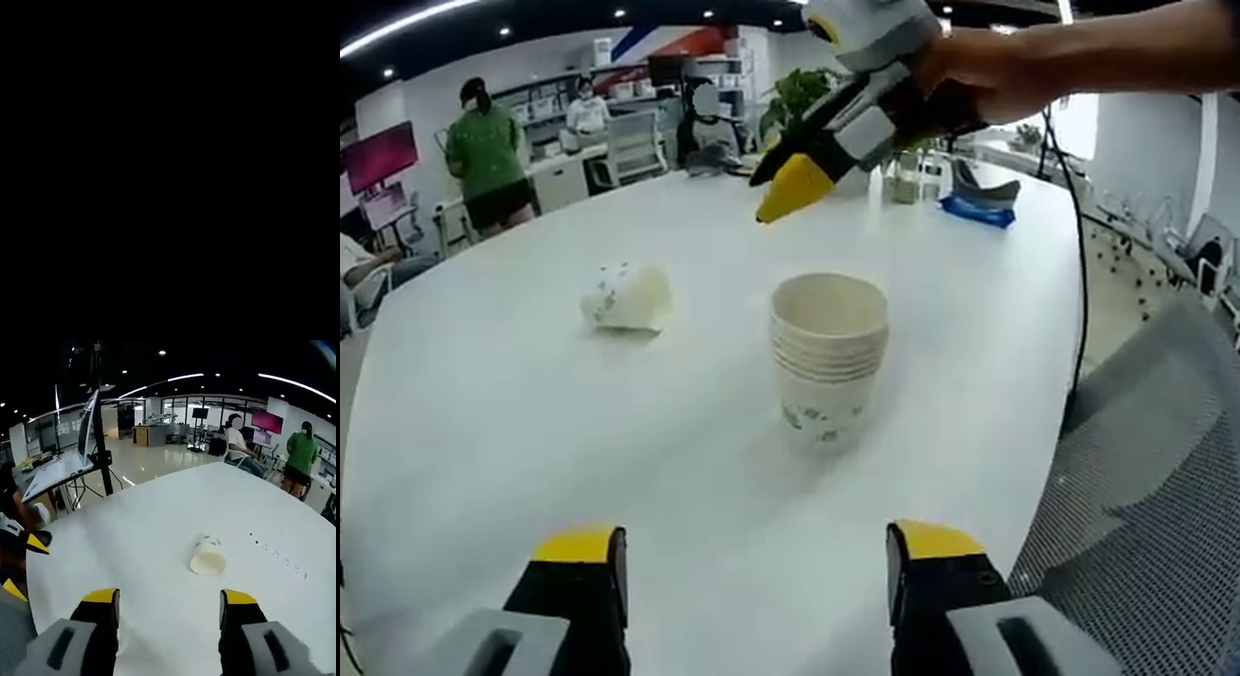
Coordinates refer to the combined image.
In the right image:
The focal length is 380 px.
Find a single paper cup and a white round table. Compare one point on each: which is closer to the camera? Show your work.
Single paper cup: pixel (629, 300), depth ≈ 38.3 cm
White round table: pixel (529, 444), depth ≈ 29.0 cm
Comparison: 29.0 < 38.3
Closer: white round table
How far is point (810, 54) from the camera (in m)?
4.694
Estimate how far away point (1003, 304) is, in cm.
42.7
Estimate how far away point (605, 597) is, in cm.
6.8
